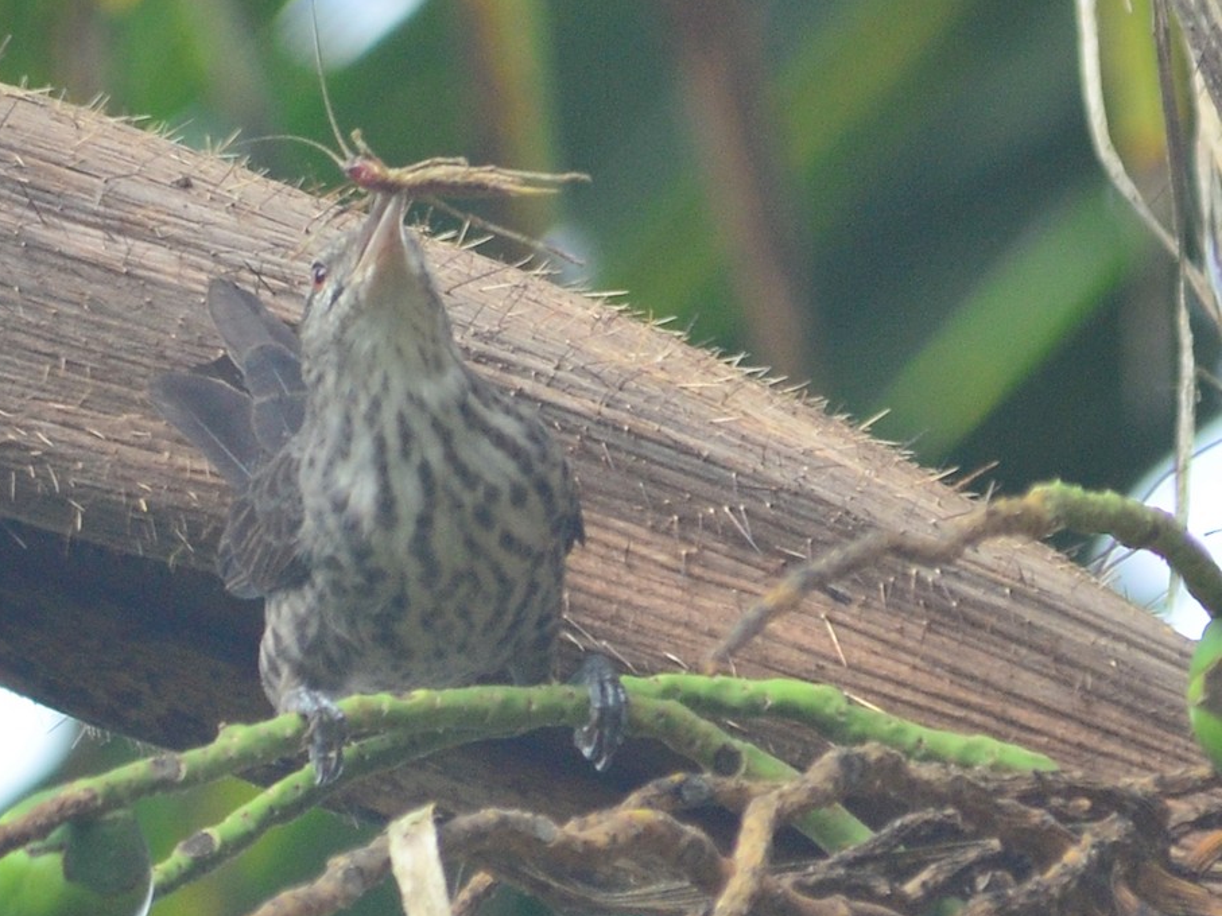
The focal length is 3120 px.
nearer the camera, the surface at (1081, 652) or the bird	surface at (1081, 652)
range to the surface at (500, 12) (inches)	23.7
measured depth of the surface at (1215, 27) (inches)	21.6
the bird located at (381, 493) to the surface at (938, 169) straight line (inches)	8.4
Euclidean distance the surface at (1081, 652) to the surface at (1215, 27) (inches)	5.4
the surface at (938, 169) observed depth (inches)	33.5
